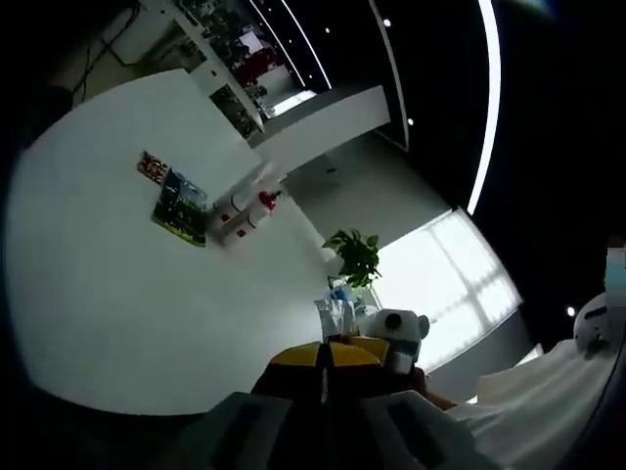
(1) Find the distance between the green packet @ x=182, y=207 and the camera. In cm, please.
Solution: 29.6 centimetres.
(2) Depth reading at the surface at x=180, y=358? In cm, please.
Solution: 16.8 centimetres.
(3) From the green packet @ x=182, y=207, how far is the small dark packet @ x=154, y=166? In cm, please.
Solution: 9.6 centimetres.
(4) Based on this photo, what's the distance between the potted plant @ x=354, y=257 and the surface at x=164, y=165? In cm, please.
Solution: 107.3 centimetres.
